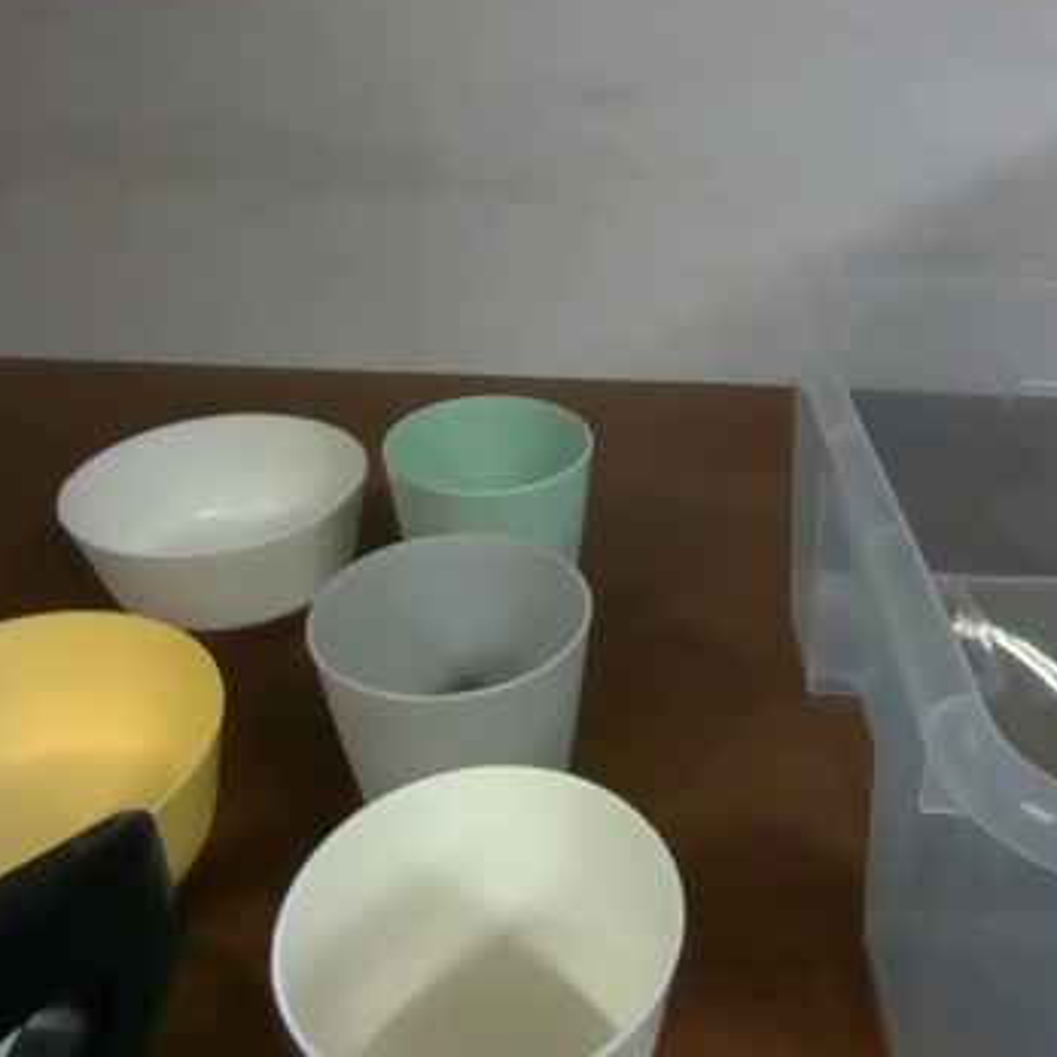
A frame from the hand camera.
which of the white bowl @ (211,507) and the white cup @ (482,906) does the camera see from farther away
(1) the white bowl
(2) the white cup
=> 1
Would the white bowl @ (211,507) make it through a 0.08 m-wide passage?
(1) No
(2) Yes
=> 1
